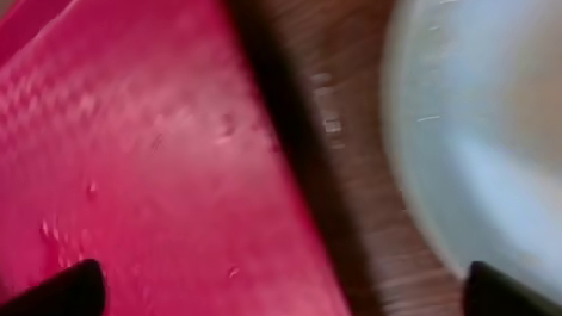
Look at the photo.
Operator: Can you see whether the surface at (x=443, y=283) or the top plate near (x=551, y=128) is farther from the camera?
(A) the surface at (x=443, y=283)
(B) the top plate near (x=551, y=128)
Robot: A
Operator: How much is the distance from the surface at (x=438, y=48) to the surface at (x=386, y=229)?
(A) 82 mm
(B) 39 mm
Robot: A
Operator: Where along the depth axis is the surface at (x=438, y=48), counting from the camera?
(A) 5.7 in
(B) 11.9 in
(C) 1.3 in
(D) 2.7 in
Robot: A
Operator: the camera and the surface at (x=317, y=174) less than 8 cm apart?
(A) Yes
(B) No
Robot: B
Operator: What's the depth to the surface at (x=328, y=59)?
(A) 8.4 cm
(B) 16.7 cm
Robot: B
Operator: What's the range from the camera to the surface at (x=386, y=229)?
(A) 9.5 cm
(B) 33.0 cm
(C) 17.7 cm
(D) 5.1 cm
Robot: C
